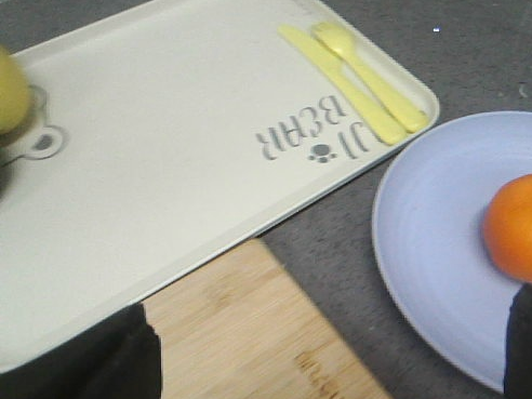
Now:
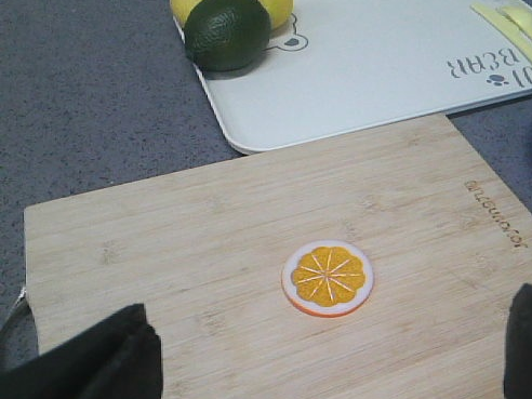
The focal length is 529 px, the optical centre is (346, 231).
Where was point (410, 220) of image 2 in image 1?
out of view
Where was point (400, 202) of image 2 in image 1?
out of view
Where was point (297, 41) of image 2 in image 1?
[51, 139]
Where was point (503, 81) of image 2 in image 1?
[329, 154]
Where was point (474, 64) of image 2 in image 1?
[290, 131]
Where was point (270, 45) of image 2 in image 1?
[12, 156]
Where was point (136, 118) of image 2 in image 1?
out of view
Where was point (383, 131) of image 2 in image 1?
[181, 290]
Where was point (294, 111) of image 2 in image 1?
[58, 272]
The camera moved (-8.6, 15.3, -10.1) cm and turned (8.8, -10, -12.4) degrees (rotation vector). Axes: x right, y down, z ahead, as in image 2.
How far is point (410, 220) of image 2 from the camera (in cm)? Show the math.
In image 1: out of view, so can't triangulate
Depth ≈ 37.2 cm
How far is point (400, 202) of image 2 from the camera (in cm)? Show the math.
In image 1: out of view, so can't triangulate
Depth ≈ 38.3 cm
